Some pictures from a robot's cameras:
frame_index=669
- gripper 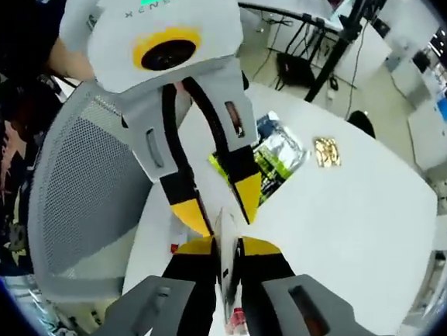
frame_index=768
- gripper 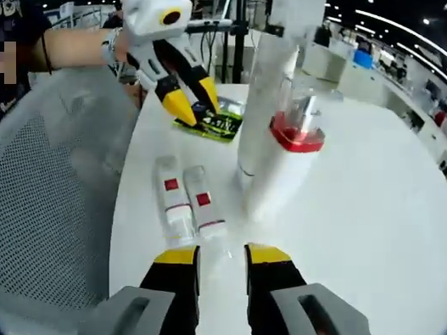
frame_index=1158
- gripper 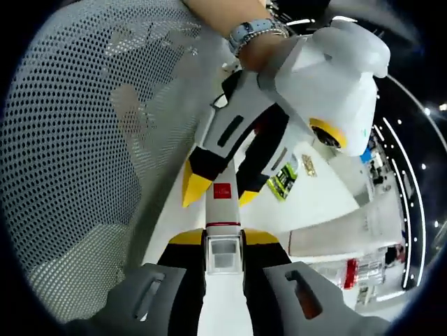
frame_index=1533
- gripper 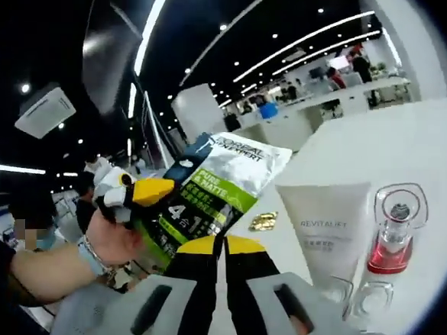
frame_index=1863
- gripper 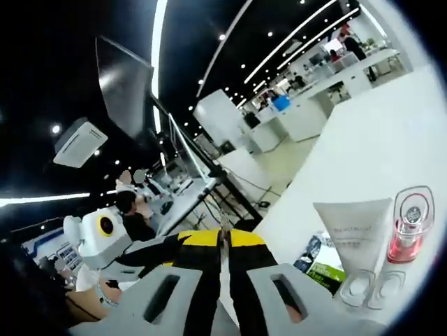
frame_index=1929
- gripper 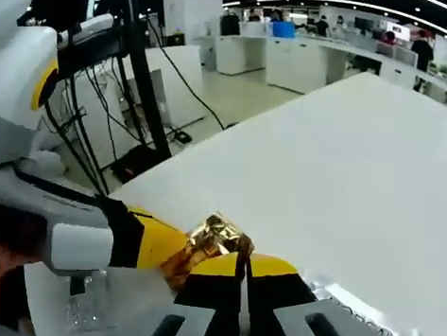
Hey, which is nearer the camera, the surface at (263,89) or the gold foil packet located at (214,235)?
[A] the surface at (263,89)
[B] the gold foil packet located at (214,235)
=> [B] the gold foil packet located at (214,235)
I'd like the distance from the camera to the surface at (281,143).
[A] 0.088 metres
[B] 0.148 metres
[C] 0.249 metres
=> [C] 0.249 metres
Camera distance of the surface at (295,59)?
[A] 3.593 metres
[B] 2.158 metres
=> [B] 2.158 metres
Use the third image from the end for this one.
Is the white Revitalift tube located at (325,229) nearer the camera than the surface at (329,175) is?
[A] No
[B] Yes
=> [B] Yes
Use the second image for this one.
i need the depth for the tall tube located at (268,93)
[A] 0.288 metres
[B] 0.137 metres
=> [B] 0.137 metres
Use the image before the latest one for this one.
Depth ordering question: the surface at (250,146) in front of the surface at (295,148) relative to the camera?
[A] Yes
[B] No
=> [B] No
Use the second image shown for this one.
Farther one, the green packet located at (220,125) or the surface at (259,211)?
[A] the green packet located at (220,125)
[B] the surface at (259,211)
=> [A] the green packet located at (220,125)
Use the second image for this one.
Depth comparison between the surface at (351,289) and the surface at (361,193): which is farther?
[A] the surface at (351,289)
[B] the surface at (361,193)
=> [B] the surface at (361,193)
